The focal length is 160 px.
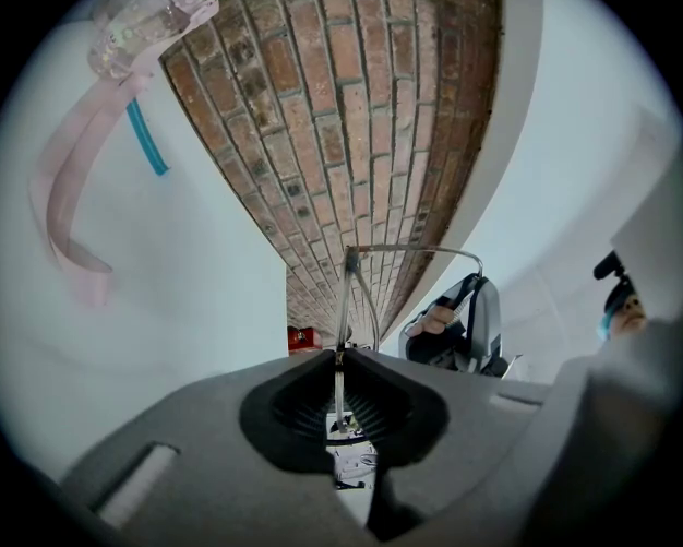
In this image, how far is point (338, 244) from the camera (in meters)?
0.62

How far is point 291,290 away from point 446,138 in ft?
2.94

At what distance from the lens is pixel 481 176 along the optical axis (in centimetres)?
35.5

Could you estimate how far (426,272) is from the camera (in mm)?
940

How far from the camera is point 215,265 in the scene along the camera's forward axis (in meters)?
0.28

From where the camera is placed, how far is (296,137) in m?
0.29

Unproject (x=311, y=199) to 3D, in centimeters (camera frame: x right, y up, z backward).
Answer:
(-8.3, 20.6, -43.0)

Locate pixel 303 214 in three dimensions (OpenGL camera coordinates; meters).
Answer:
(-0.113, 0.176, -0.469)

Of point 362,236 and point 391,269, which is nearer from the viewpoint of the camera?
point 362,236

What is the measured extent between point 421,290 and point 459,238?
1.734 ft

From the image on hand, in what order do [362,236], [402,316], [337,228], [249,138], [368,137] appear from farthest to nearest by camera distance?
[402,316] → [362,236] → [337,228] → [368,137] → [249,138]

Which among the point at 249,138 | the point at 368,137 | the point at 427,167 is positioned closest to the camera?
the point at 249,138

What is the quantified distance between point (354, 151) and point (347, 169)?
0.05 m

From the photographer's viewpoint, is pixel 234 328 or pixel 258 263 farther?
pixel 258 263

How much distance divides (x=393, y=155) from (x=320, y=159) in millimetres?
189

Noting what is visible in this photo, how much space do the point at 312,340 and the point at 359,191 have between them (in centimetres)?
133.9

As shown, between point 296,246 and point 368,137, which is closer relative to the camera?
point 368,137

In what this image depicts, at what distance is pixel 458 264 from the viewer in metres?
0.65

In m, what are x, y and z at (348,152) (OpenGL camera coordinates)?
(0.016, 0.288, -0.339)

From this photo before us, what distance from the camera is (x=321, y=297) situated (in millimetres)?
1005

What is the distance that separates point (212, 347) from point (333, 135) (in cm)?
48.6

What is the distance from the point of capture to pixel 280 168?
338mm

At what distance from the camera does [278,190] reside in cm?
38.4
